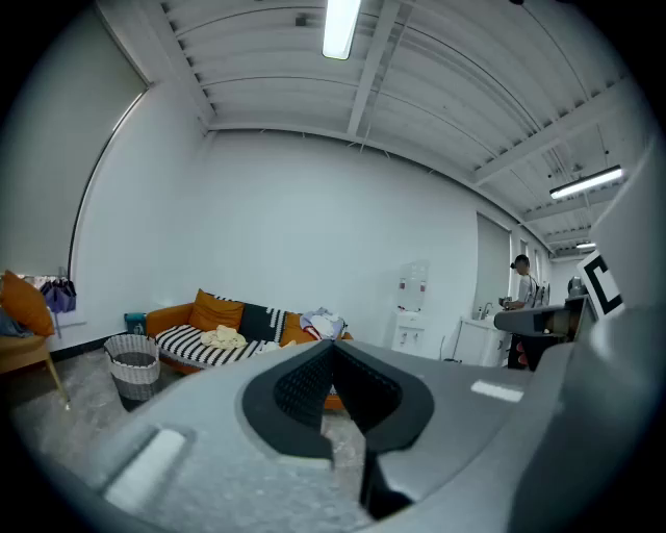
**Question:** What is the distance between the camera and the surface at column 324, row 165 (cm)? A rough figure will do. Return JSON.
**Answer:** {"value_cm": 167}

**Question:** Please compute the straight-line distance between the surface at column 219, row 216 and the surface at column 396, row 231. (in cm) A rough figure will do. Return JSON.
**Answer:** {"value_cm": 202}

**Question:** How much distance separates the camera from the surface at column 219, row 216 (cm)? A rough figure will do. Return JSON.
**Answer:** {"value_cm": 150}

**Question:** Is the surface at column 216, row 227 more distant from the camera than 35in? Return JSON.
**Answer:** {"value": true}

